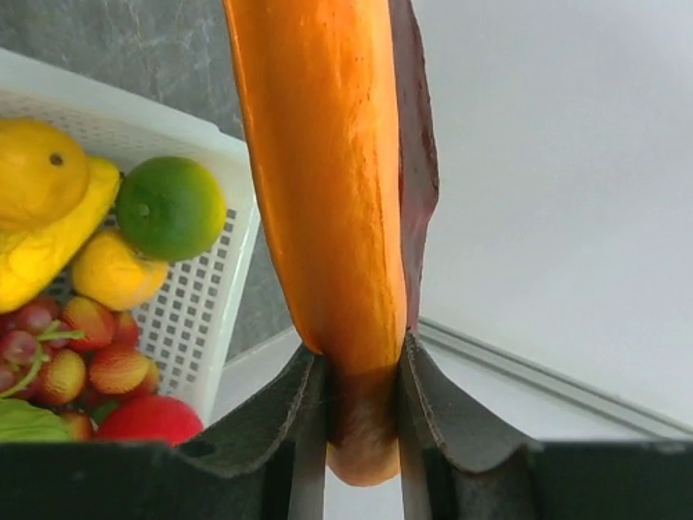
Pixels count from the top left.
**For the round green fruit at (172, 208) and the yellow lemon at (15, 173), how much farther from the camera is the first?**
The range offset of the round green fruit at (172, 208) beyond the yellow lemon at (15, 173) is 3.5 inches.

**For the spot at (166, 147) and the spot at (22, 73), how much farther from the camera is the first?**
The range offset of the spot at (166, 147) beyond the spot at (22, 73) is 4.1 inches.

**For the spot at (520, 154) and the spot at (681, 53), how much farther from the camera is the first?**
The range offset of the spot at (520, 154) beyond the spot at (681, 53) is 4.6 inches.

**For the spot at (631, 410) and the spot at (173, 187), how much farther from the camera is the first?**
The range offset of the spot at (631, 410) beyond the spot at (173, 187) is 10.6 inches.

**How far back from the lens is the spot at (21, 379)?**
The depth of the spot at (21, 379) is 12.9 inches.

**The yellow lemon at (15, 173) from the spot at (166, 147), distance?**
The actual distance between the yellow lemon at (15, 173) and the spot at (166, 147) is close to 4.0 inches.

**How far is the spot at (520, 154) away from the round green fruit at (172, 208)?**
distance from the spot at (520, 154) to the round green fruit at (172, 208) is roughly 17.0 inches

